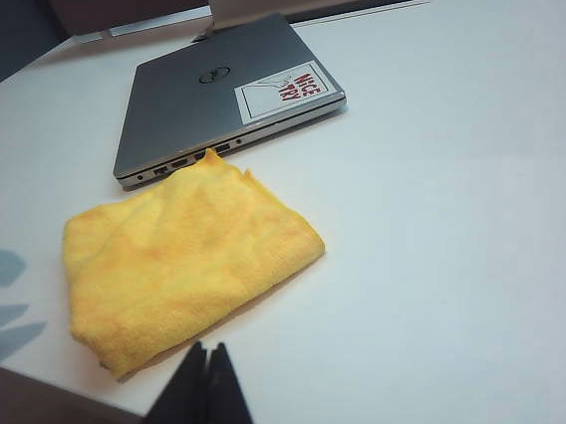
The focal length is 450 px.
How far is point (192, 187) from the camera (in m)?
0.36
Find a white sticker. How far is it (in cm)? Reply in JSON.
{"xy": [289, 90], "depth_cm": 45.2}
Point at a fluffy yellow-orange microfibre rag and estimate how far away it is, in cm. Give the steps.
Location: (181, 263)
Edges: (70, 312), (280, 200)
Apparent size = √((280 - 70)² + (312 - 200)²) = 238 px
Actual size ≈ 14.9 cm
Depth = focal length × actual size / apparent size = 450 × 14.9 / 238 = 28.2 cm
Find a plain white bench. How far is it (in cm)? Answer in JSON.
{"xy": [446, 208], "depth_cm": 28.5}
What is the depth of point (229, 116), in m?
0.45
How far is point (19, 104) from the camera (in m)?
0.82
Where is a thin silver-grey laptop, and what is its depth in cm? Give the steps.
Location: (213, 99)
Edges: (122, 128), (313, 54)
Apparent size = √((313 - 122)² + (128 - 54)²) = 205 px
Actual size ≈ 22.9 cm
Depth = focal length × actual size / apparent size = 450 × 22.9 / 205 = 50.3 cm
